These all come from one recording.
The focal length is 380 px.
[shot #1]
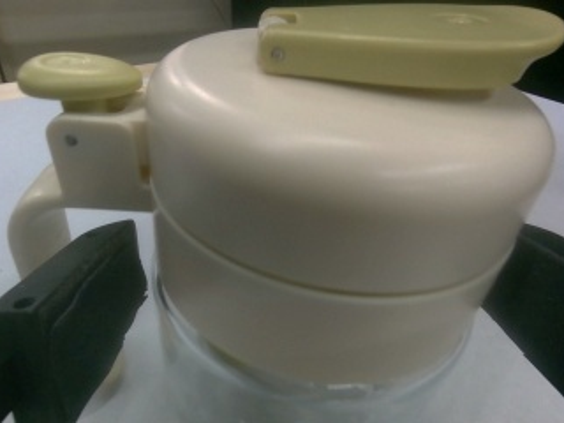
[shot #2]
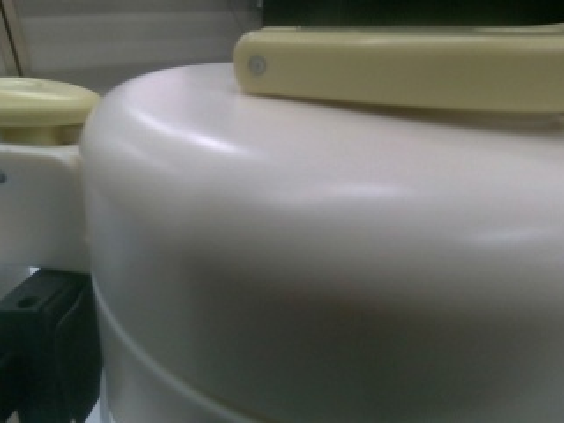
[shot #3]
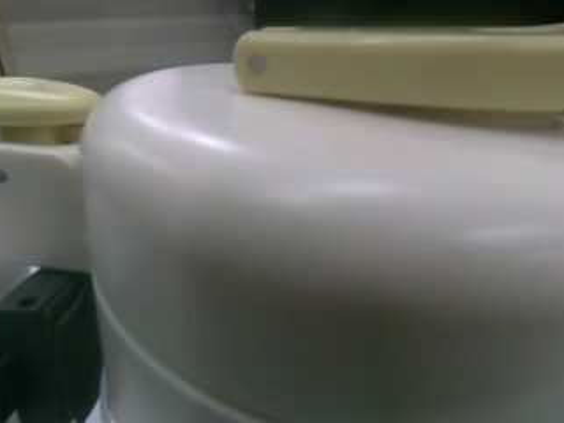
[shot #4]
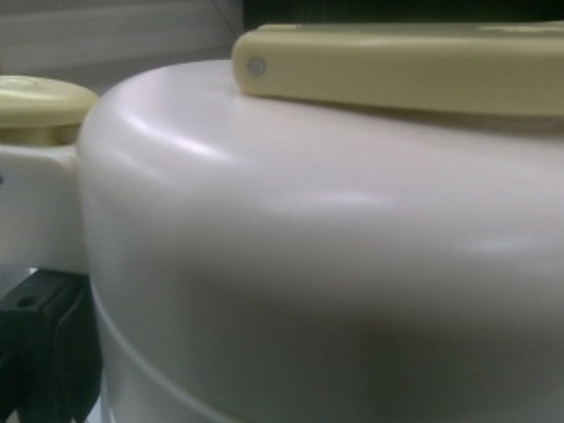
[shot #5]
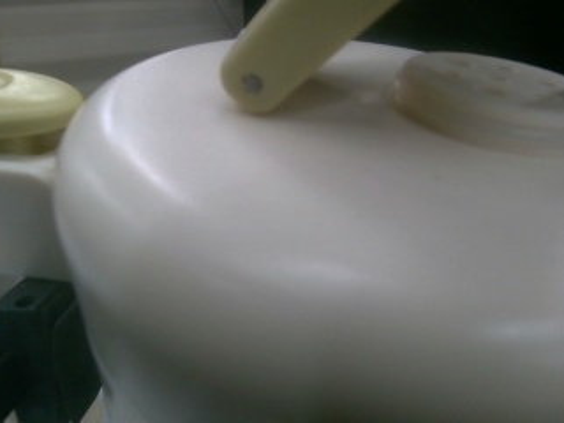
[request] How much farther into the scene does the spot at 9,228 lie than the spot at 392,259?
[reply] 2.3 cm
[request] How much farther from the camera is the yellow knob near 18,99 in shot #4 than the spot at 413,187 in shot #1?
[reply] 2.2 cm
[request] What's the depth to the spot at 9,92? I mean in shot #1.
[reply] 36.3 cm
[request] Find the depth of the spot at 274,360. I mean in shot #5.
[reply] 4.0 cm
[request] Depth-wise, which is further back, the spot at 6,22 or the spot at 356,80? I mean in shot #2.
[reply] the spot at 6,22
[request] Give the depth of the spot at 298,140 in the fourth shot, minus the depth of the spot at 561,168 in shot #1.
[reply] -26.5 cm
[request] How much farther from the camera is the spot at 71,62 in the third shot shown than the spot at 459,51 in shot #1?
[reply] 111.3 cm
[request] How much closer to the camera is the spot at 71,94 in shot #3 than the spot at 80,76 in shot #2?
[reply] 114.9 cm
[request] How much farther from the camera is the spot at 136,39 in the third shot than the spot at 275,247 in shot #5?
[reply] 118.8 cm
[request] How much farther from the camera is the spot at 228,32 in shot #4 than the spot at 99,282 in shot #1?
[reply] 132.6 cm
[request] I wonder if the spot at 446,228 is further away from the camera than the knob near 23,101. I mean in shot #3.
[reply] no
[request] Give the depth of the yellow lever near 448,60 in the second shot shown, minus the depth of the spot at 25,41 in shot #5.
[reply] -102.6 cm
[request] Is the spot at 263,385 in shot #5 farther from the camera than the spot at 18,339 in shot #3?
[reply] no
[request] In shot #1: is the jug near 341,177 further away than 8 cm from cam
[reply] no
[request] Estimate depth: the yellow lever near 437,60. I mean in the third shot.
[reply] 5.5 cm
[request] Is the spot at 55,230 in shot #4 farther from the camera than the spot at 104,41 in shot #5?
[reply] no
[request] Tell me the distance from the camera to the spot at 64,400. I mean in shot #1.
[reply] 6.1 cm
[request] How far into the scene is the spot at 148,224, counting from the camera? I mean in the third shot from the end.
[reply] 5.0 cm
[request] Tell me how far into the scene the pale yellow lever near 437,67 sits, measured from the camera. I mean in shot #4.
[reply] 5.6 cm
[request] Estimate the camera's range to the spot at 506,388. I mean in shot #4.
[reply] 4.8 cm
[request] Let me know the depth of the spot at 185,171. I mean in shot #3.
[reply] 5.0 cm
